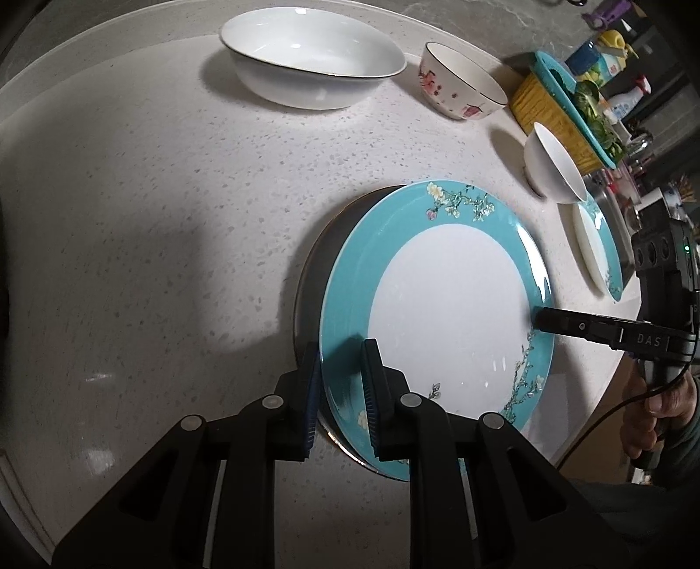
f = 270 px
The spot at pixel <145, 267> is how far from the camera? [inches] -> I'd say 5 in.
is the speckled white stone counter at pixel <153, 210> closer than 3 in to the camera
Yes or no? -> No.
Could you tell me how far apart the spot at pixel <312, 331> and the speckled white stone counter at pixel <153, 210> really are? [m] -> It comes to 0.12 m.
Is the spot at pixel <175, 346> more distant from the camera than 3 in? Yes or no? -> Yes.
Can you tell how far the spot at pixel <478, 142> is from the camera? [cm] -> Maybe 25 cm.
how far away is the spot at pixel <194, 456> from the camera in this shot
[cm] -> I'd estimate 5 cm.
